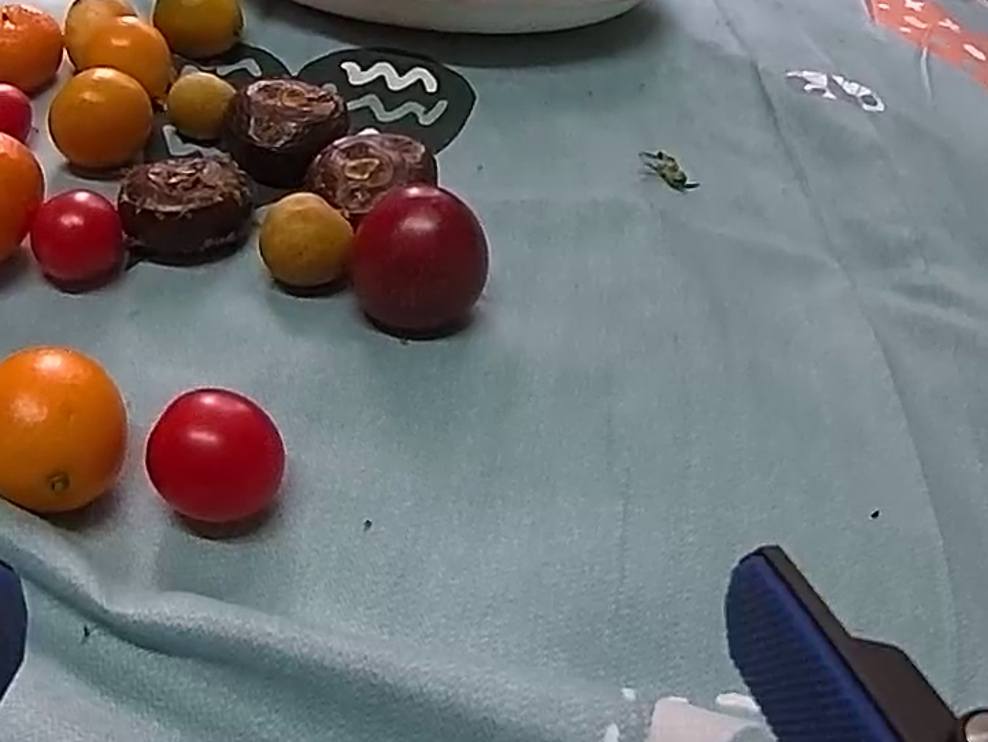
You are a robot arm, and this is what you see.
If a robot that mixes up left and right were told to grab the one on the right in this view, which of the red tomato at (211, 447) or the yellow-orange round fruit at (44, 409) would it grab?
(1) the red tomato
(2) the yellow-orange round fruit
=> 2
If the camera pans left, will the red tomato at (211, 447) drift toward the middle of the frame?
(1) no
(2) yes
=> 2
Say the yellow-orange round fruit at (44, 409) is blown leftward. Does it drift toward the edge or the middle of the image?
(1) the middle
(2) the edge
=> 2
